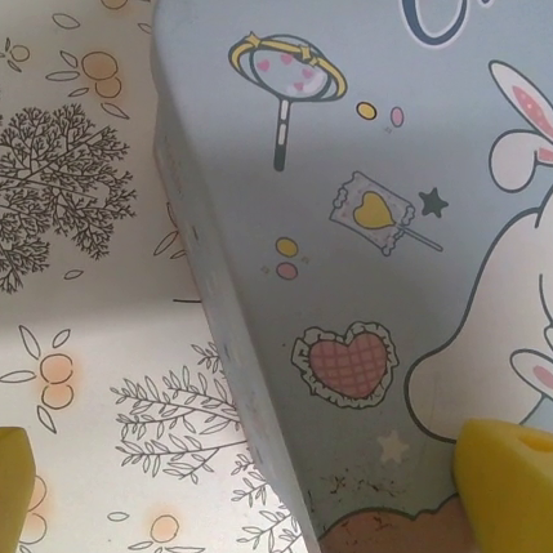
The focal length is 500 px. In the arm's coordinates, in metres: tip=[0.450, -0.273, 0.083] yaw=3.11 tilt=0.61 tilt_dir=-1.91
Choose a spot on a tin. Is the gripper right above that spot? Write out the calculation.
Tin: pixel (397, 212)
Where the gripper would land: (199, 399)
Offset right in the picture: about 0.029 m
Offset up in the picture: about 0.043 m
Picture right, in the arm's axes = (cos(yaw), sin(yaw)) = (cos(3.11), sin(3.11)) = (-1.000, 0.032)
Picture up, in the arm's axes = (-sin(yaw), cos(yaw)) = (-0.032, -1.000)
Move = offset right * picture right + offset up * picture up = 0.029 * (-1.000, 0.032) + 0.043 * (-0.032, -1.000) = (-0.030, -0.042) m
Goal = tip + move = (0.450, -0.273) + (-0.030, -0.042) = (0.420, -0.315) m
Distance to move = sqrt((-0.030)^2 + (-0.042)^2) = 0.052 m
Lined up (within 0.02 m)? 0.052 >= 0.02, so no
